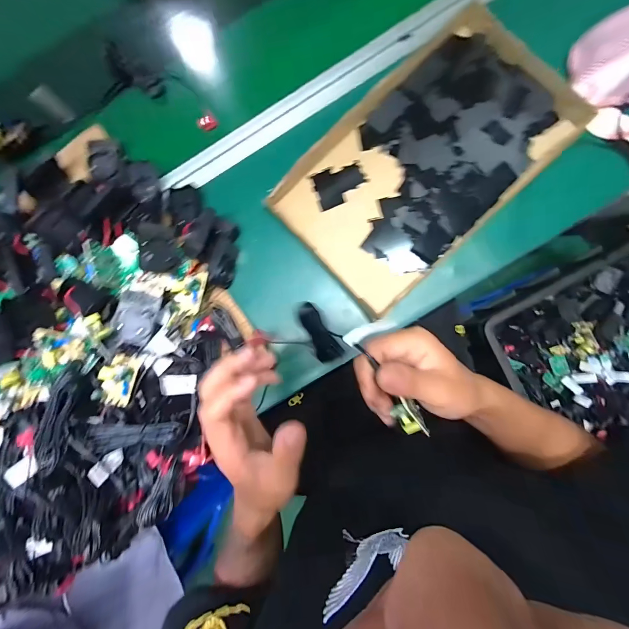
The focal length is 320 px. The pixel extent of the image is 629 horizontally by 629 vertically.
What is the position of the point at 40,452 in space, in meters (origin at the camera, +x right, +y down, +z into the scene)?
(-0.287, 0.145, 0.335)

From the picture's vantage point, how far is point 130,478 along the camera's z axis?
0.39 metres

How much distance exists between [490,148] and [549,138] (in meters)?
0.08

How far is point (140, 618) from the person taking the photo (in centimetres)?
59.2

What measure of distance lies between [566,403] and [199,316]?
2.829 feet

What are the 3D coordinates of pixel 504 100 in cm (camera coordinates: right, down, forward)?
(23.0, -25.9, 38.8)

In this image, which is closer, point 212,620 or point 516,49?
point 212,620

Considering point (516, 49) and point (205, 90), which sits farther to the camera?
point (205, 90)

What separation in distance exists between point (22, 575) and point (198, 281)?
38.0 cm

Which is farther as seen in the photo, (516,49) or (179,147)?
(179,147)

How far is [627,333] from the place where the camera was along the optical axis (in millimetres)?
762

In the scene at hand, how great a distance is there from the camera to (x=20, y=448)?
0.35 metres

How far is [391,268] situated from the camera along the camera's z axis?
39.9cm

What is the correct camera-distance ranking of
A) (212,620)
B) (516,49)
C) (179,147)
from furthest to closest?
(179,147), (516,49), (212,620)

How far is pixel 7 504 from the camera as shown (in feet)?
1.20

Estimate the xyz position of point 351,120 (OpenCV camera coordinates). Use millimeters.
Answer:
(48, -251, 414)

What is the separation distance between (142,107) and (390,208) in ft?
1.22

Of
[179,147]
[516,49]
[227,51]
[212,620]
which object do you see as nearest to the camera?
[212,620]

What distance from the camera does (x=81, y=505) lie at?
0.36 m

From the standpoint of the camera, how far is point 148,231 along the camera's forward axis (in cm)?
37.5

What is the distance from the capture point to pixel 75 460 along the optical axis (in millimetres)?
353

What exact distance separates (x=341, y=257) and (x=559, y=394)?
0.73 metres

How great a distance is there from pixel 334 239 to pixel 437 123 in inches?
7.50
